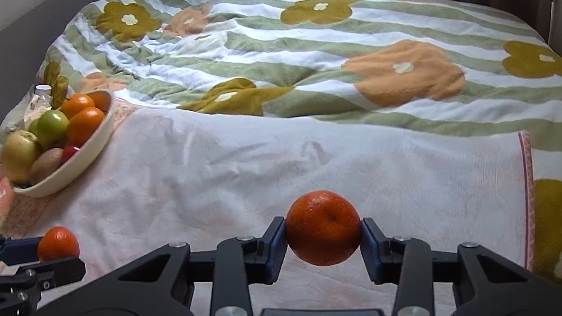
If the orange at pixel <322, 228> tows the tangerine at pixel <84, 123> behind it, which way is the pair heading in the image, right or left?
right
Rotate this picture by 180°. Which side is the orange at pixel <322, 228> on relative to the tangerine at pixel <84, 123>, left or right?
left
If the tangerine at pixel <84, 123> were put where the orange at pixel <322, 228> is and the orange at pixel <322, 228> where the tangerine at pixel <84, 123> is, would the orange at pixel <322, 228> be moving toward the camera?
no
